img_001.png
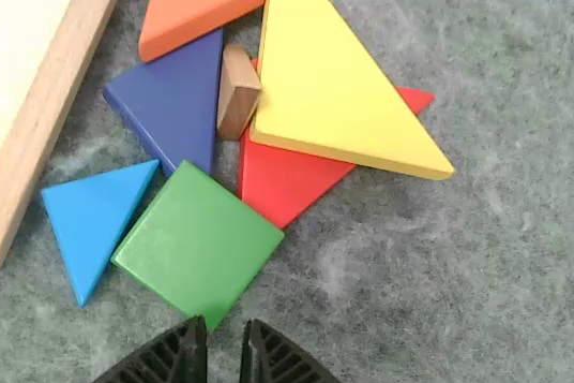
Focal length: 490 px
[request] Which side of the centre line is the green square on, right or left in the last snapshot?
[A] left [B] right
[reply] A
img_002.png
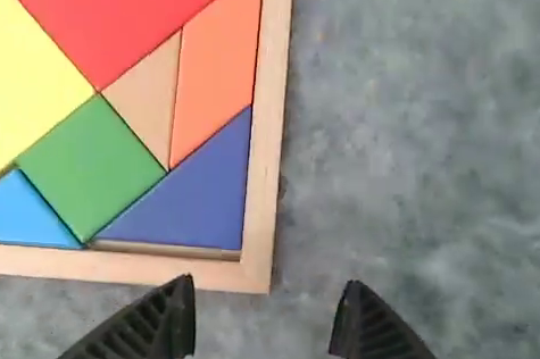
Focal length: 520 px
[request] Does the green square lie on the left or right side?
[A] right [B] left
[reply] B
